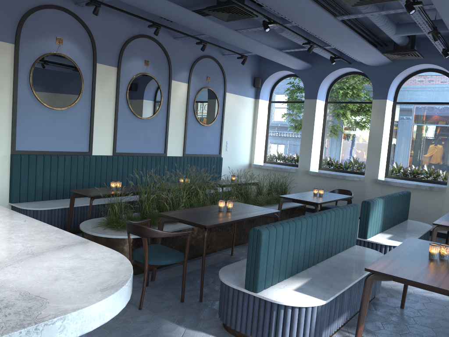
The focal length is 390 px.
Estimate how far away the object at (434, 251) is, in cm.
325.9
